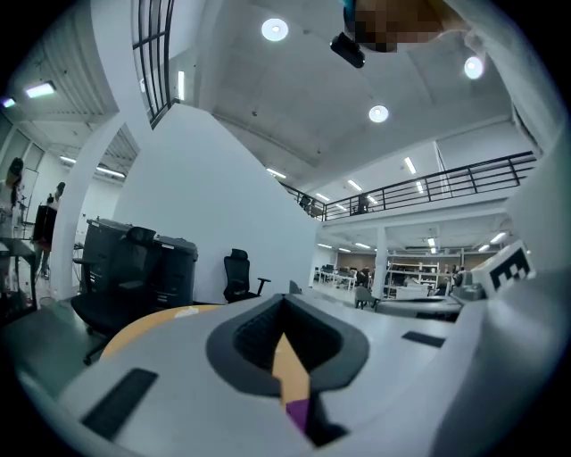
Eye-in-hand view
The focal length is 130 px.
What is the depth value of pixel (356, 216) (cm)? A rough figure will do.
397 cm

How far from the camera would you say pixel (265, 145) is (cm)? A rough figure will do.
577 cm

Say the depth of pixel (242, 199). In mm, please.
2347 mm

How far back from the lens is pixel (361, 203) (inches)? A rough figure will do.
173 in

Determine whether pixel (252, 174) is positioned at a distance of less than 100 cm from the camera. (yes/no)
no

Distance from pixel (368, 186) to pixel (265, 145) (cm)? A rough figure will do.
559 cm

